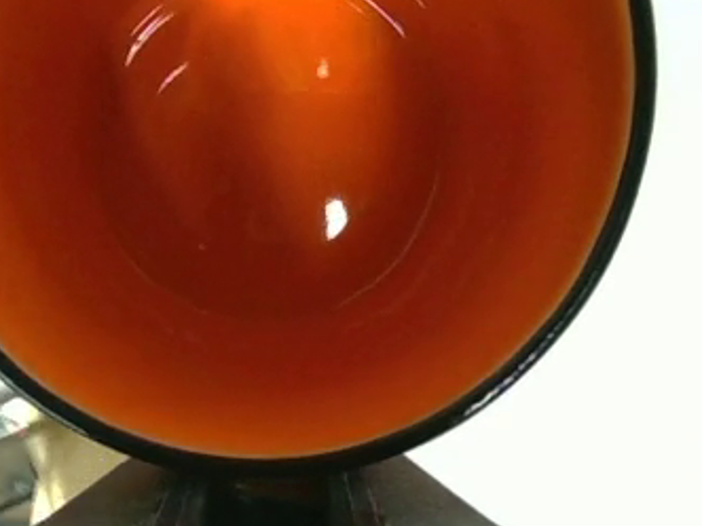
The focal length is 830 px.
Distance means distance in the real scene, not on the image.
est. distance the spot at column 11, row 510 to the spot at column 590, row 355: 0.27 metres.
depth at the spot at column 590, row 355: 0.41 metres.
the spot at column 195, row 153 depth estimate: 0.14 metres.
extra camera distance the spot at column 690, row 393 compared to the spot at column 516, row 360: 0.34 metres.
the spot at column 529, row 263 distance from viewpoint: 0.10 metres.
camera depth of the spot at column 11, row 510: 0.31 metres.
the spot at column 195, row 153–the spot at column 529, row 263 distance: 0.07 metres.
